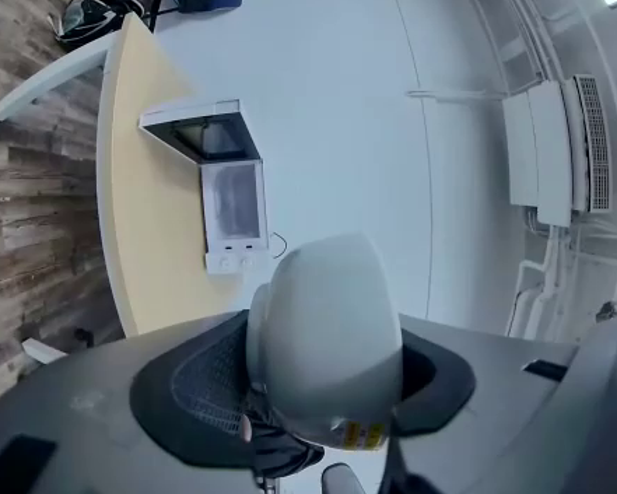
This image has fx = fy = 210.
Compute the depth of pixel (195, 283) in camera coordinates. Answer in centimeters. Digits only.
64.9

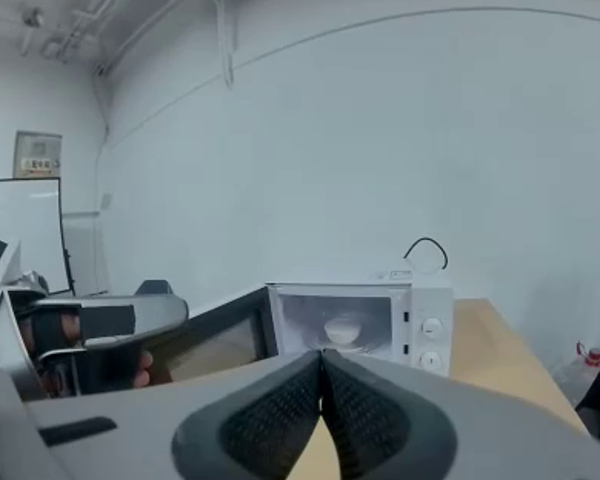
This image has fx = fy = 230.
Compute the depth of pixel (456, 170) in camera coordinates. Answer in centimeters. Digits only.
79.1

